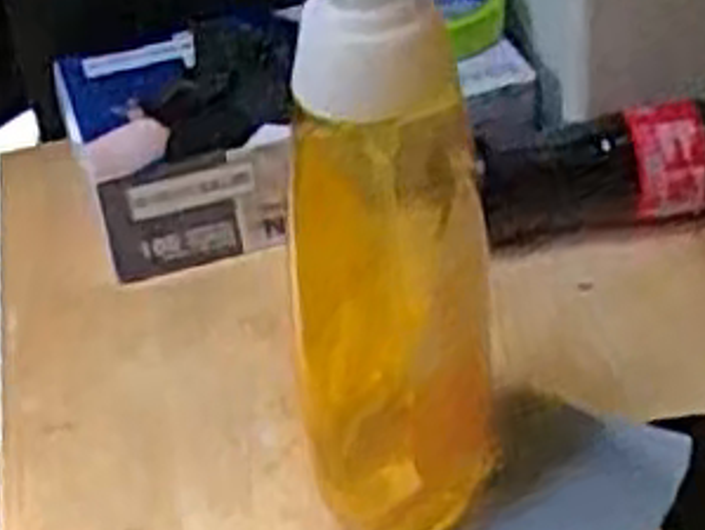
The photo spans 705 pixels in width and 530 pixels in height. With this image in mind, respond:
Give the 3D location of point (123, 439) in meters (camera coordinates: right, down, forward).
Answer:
(-0.097, 0.074, 0.595)

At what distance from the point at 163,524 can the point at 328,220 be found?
15.6 cm

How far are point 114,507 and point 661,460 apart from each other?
220 millimetres

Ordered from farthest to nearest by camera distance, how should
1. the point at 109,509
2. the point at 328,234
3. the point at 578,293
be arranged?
the point at 578,293
the point at 109,509
the point at 328,234

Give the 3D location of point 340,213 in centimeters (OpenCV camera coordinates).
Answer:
(-0.4, -1.7, 48.2)

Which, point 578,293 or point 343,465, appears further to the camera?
point 578,293

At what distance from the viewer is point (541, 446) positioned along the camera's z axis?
576 mm

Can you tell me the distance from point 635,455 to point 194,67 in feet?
0.98

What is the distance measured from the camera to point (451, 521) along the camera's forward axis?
544mm

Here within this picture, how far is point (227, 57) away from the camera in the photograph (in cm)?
69.7

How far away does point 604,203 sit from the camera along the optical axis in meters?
0.66

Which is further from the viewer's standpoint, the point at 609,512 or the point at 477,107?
the point at 477,107

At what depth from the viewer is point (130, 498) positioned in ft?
1.86

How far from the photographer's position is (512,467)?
56.7 cm

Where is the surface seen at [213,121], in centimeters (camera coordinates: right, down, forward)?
(-6.5, -6.6, 66.2)

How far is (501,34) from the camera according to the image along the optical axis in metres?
0.69

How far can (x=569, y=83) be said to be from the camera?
67.9cm

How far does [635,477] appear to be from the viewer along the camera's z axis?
54.8 centimetres

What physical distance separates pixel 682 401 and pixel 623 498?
0.06 m

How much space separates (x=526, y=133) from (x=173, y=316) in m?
0.19

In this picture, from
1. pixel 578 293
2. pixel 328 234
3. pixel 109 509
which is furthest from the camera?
pixel 578 293

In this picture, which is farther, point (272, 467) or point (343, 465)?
point (272, 467)

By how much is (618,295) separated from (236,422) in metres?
0.18
